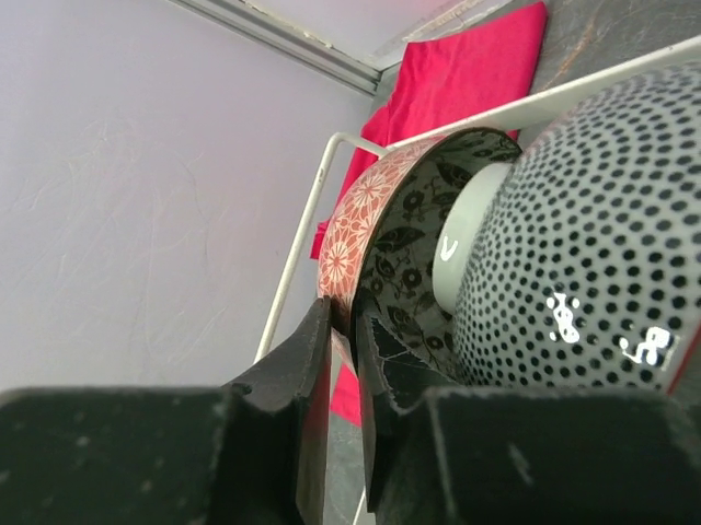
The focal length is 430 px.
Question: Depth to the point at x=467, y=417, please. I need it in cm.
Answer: Roughly 3.4 centimetres.

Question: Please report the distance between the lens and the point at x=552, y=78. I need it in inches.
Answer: Roughly 11.1 inches.

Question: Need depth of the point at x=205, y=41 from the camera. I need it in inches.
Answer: Roughly 21.9 inches.

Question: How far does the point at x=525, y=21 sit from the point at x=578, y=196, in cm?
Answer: Roughly 30.1 centimetres.

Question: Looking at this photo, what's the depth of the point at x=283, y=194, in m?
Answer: Roughly 0.621 metres.

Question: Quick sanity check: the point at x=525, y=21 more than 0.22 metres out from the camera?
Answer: Yep.

